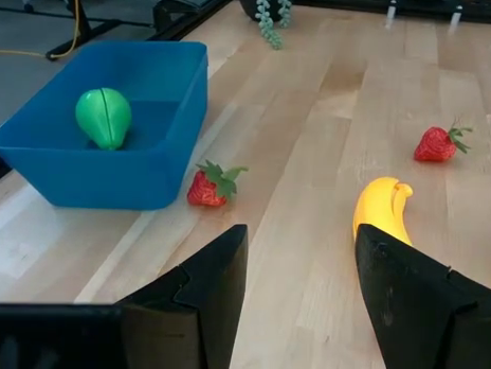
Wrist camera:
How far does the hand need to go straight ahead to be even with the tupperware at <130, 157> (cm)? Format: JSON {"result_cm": 12.2}
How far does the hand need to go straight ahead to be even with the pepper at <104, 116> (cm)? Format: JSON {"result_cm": 21.3}
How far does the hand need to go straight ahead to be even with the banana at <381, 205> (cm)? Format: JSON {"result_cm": 12.0}
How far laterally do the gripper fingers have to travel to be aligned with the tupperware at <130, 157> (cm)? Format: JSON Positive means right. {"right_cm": -10.4}
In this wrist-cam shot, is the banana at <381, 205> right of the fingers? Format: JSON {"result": true}
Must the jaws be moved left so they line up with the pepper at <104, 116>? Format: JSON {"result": true}
